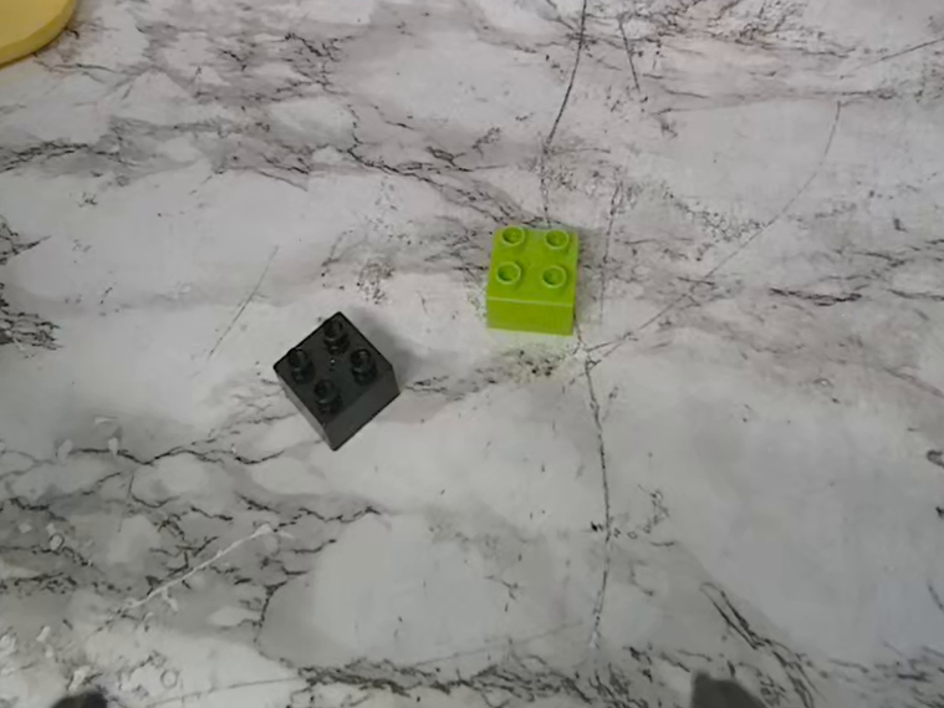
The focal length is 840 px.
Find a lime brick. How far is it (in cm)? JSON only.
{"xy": [534, 254], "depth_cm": 31.3}
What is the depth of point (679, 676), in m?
0.245
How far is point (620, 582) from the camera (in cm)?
26.2
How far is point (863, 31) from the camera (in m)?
0.380
